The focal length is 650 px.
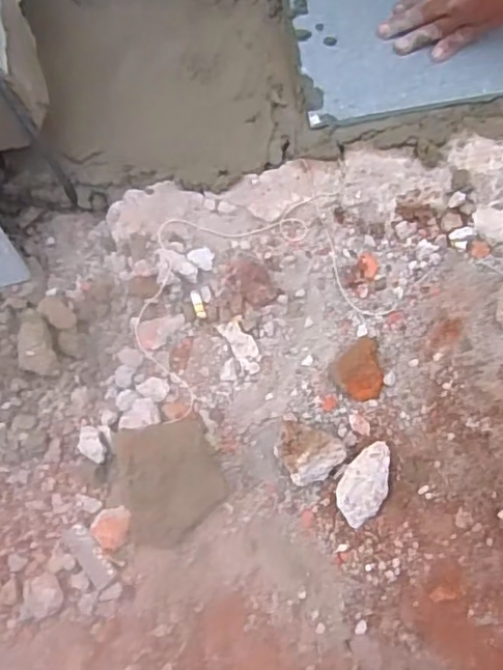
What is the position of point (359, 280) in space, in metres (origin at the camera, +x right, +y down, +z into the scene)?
(0.115, -0.053, 0.665)

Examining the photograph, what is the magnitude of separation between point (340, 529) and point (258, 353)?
0.623ft

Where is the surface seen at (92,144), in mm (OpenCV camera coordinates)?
(-156, -192, 721)

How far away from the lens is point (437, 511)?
584mm

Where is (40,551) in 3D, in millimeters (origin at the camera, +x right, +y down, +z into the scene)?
(-196, 212, 645)

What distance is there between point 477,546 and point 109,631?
1.155ft

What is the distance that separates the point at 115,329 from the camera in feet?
2.209

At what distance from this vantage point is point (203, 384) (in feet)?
2.139

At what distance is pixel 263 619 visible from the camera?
1.922 ft

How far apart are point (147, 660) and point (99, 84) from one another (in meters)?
0.583

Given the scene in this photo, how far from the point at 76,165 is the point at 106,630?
0.459m

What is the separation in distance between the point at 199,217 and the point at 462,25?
1.079 feet

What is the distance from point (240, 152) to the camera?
2.277 ft

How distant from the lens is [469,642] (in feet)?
1.794

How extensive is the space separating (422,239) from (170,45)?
1.133ft

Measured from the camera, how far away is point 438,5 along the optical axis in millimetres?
654

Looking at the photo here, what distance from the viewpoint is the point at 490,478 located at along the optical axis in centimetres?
57.9

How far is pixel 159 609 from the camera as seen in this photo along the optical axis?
1.997 ft

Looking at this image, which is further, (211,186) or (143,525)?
(211,186)
